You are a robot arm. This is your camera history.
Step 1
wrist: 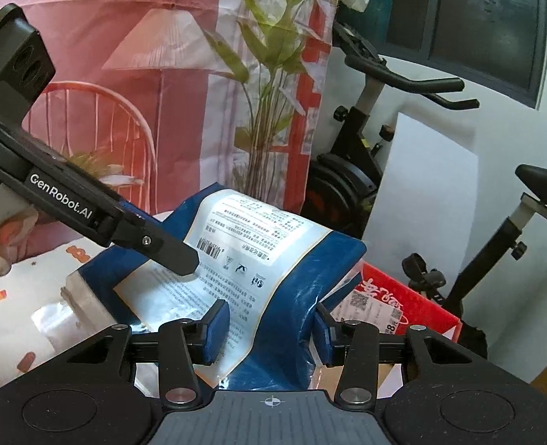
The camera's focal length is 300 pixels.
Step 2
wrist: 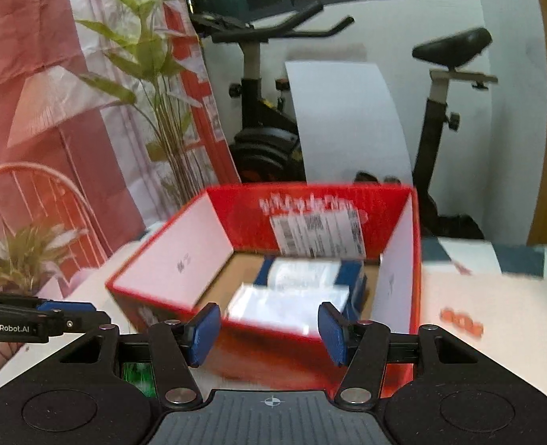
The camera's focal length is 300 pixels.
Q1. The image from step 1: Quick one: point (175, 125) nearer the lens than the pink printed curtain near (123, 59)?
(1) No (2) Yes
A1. (1)

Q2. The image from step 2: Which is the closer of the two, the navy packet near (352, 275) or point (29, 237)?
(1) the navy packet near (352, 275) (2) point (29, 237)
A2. (1)

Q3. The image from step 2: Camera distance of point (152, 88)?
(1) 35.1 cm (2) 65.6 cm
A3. (2)

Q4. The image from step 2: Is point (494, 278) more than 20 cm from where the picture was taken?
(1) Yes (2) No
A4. (1)

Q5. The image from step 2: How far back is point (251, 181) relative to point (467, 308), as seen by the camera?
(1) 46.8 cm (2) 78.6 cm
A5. (2)

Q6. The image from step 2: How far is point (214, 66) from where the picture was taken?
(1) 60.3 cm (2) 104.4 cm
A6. (2)

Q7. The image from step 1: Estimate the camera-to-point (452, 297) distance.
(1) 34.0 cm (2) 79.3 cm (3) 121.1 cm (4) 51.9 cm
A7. (2)

